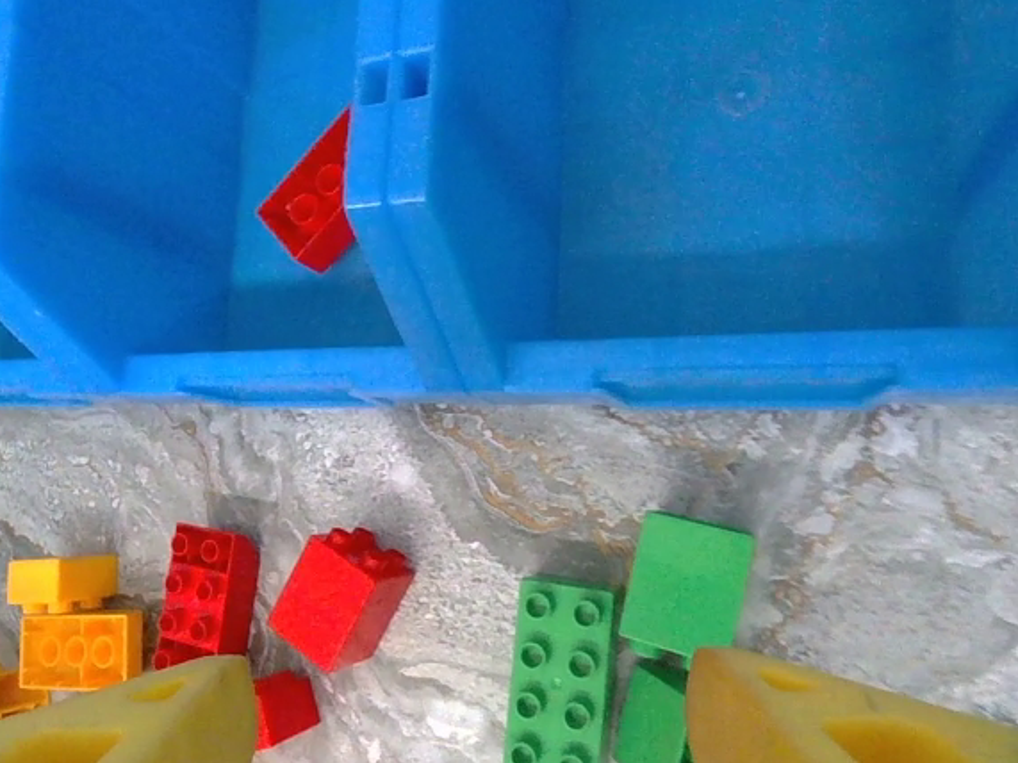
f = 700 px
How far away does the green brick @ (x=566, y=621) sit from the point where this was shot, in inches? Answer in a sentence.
The green brick @ (x=566, y=621) is at a depth of 8.9in.
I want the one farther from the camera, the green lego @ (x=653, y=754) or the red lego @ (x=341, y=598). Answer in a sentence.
Of the green lego @ (x=653, y=754) and the red lego @ (x=341, y=598), the one sitting further away is the red lego.
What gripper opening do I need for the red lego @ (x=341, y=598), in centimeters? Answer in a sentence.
The physical width of the red lego @ (x=341, y=598) comes out to 4.0cm.
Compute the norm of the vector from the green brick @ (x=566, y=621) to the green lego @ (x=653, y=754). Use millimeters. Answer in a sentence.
The green lego @ (x=653, y=754) lies at a distance from the green brick @ (x=566, y=621) of about 46mm.
